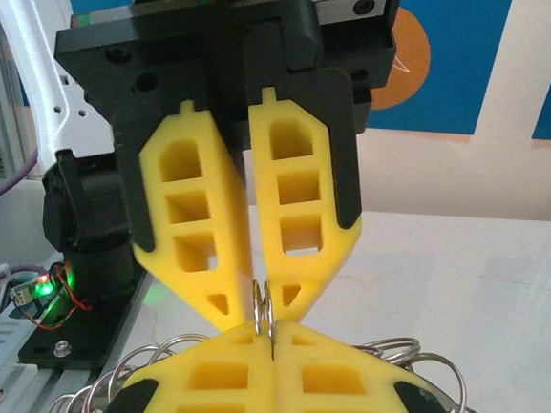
(1) Which of these two is further from the camera: the spot at pixel (433,335), the spot at pixel (506,51)?
A: the spot at pixel (433,335)
B: the spot at pixel (506,51)
Solution: B
(2) How far does the spot at pixel (152,248) lie from the point of view of this shot?
A: 2.0 cm
B: 4.4 cm
C: 9.6 cm
Solution: C
(3) If I drew a straight line from the spot at pixel (433,335) to the spot at pixel (152,248), how long would it be?
A: 7.8 cm
B: 75.0 cm
C: 35.3 cm
D: 16.6 cm
Solution: C
(4) I'd like the distance from the camera to the spot at pixel (139,249).
A: 9.7 cm
B: 5.3 cm
Solution: A
(5) What's the range from the camera to the spot at pixel (148,181)?
A: 20.3 cm
B: 9.6 cm
C: 14.0 cm
D: 6.6 cm
Solution: B
